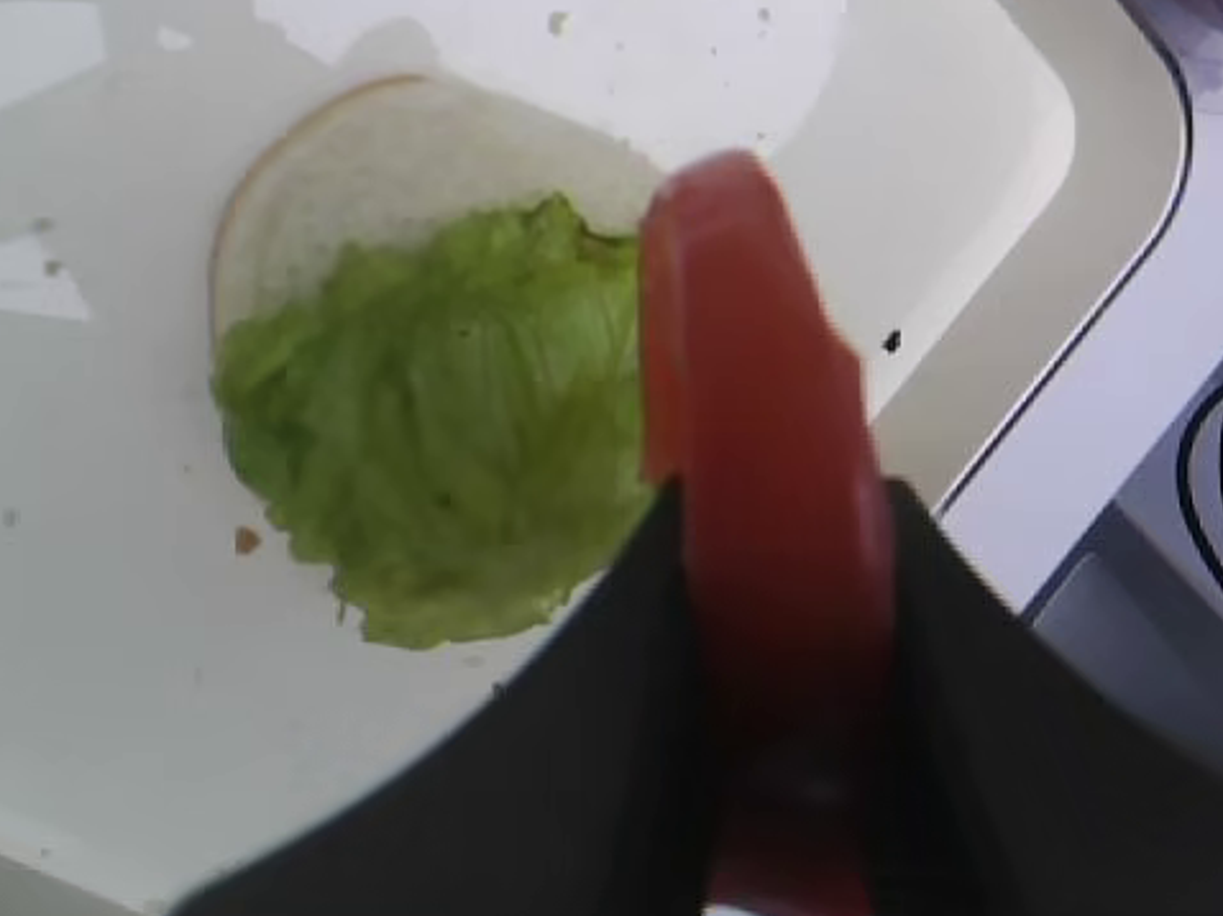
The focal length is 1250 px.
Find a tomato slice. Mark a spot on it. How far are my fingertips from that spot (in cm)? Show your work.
Where the fingertips would meet: at (791, 569), depth ≈ 12.1 cm
Tomato slice: at (753, 385), depth ≈ 9.9 cm
Forward = object depth − fingertip depth = 9.9 − 12.1 = -2.2 cm
Right of the fingertips ≈ -0.3 cm
Down from the fingertips ≈ -2.0 cm
Straight-line distance = √(forward² + right² + down²) = √((-2.2)² + (-0.3)² + (-2.0)²) = 3.0 cm
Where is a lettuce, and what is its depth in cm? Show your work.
Position in the image: (433, 418)
Opposite edges: (409, 250), (498, 634)
Apparent size = √((498 − 409)² + (634 − 250)²) = 394 px
Physical size ≈ 6.6 cm
Depth = focal length × physical size ÷ apparent size = 1250 × 6.6 ÷ 394 = 20.9 cm
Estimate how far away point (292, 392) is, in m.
0.182
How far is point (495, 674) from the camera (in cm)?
24.3
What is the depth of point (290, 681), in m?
0.226
